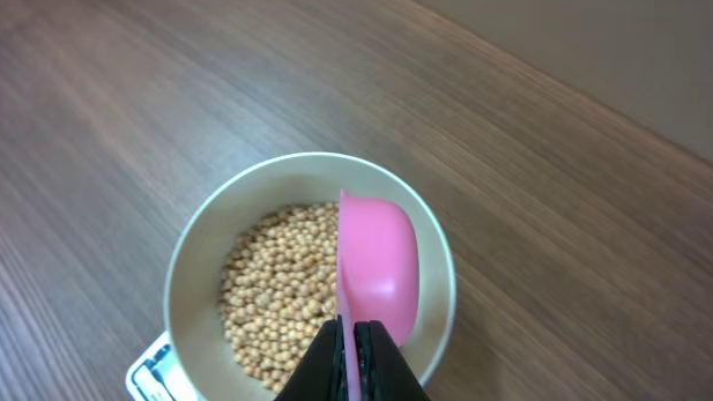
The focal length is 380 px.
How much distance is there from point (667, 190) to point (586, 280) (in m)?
0.12

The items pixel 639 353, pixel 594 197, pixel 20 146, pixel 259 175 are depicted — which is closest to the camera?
pixel 259 175

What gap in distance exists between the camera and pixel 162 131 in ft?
1.28

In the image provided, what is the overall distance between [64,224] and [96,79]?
182mm

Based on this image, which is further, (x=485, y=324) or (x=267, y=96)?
(x=267, y=96)

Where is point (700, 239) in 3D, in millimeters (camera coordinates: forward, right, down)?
(319, 295, 34)

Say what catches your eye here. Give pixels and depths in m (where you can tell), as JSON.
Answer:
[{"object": "white bowl", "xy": [192, 272], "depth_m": 0.236}, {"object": "pink scoop", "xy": [379, 266]}]

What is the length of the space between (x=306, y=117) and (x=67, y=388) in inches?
12.20

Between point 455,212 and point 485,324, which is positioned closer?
point 485,324

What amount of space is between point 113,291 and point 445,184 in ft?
1.02

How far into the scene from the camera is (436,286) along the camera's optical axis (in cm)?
22.7

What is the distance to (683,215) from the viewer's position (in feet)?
1.08

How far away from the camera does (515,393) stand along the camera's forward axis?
276mm

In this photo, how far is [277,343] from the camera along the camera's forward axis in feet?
0.80

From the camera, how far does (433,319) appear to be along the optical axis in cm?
22.0

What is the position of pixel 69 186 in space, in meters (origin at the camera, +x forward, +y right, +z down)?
(0.367, -0.285, -0.014)

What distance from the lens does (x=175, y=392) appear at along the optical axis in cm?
27.0

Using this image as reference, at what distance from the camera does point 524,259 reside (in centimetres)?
31.8
